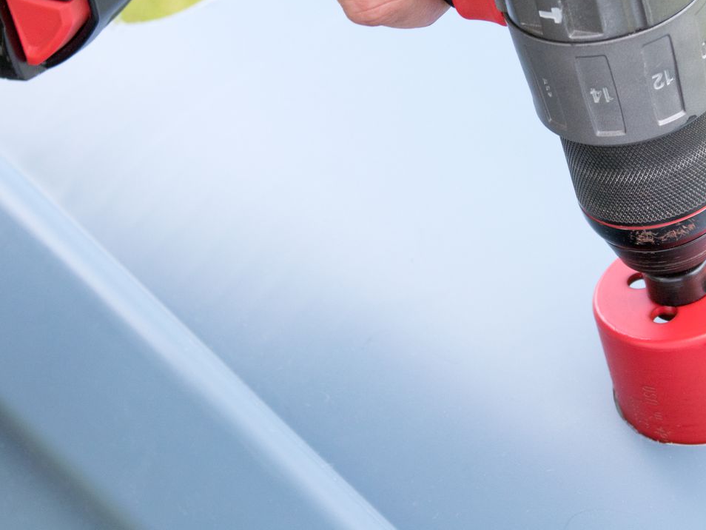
Prompt: Give me the depth of the drill chuck at x=661, y=201. Reply in plain English.
Response: Estimated at 46.8 centimetres.

